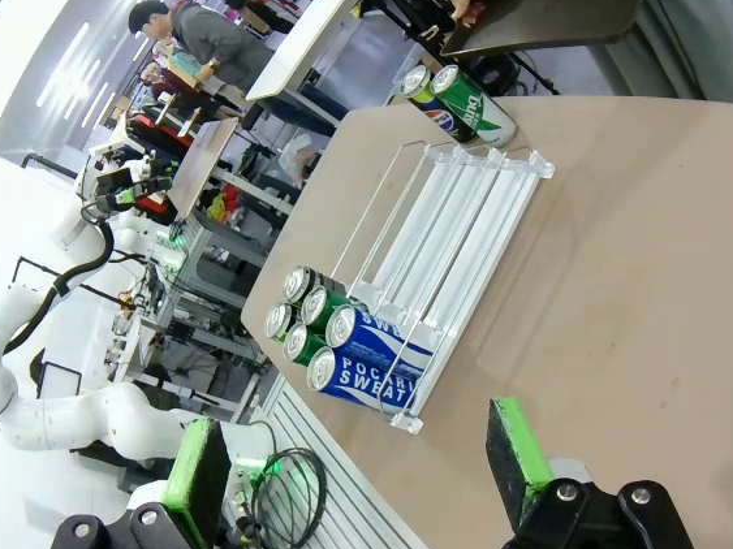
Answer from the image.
(1) Tell me the distance from the viewpoint to pixel (x=359, y=340). Tell me briefly.
Solution: About 0.519 m from the camera.
(2) Tell me the distance from the viewpoint to pixel (x=637, y=405). Tell me briefly.
Solution: About 0.370 m from the camera.
(3) Tell me the distance from the viewpoint to pixel (x=383, y=306). Tell me briefly.
Solution: About 0.645 m from the camera.
(4) Tell me the distance from the viewpoint to pixel (x=669, y=475). Tell me briefly.
Solution: About 0.317 m from the camera.
(5) Tell me the distance from the viewpoint to pixel (x=294, y=437). Tell me briefly.
Solution: About 1.012 m from the camera.
